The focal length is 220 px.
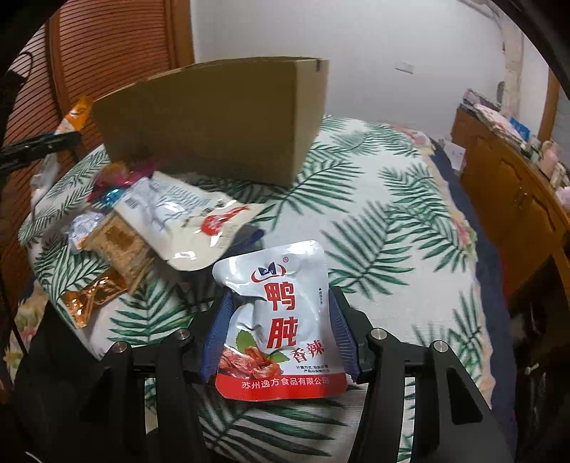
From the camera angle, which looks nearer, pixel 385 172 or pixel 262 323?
pixel 262 323

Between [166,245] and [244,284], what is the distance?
58 millimetres

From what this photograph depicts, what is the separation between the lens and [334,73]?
147.4 centimetres

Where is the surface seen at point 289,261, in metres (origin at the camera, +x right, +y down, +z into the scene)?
(0.005, 0.014, 0.120)

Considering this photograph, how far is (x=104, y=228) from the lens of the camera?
0.157 meters

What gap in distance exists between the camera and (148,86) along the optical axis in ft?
0.509

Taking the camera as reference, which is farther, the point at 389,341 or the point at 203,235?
the point at 203,235

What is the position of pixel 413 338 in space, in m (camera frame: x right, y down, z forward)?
(0.089, 0.068, 0.113)

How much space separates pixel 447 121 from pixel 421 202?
2.145 meters

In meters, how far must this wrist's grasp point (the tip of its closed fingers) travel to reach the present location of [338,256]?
0.058

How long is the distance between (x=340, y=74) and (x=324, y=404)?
2.087m

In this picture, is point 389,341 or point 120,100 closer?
point 389,341

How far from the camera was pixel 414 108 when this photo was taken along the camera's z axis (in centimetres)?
146.5

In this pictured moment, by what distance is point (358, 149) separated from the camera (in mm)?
287

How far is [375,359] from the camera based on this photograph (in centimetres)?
6.6

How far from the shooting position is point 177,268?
0.382 feet

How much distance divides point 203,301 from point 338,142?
0.284 m

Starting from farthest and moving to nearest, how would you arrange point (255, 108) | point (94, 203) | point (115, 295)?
1. point (94, 203)
2. point (255, 108)
3. point (115, 295)

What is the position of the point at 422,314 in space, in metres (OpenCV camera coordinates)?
(0.102, 0.056, 0.124)

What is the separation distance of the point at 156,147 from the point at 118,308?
190 millimetres

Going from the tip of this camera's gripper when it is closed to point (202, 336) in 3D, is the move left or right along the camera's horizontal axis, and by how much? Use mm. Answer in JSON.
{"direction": "left", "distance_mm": 31}

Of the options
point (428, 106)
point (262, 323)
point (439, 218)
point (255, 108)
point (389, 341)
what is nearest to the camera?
point (389, 341)

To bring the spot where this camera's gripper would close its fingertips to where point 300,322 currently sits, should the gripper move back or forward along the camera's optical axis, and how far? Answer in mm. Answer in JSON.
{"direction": "back", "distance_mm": 23}

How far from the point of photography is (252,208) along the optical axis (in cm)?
15.4

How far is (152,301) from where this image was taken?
0.134 metres

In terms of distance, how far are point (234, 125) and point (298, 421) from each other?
8.83 inches

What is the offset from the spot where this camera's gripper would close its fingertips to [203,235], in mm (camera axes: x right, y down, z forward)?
(-49, -37, 3)
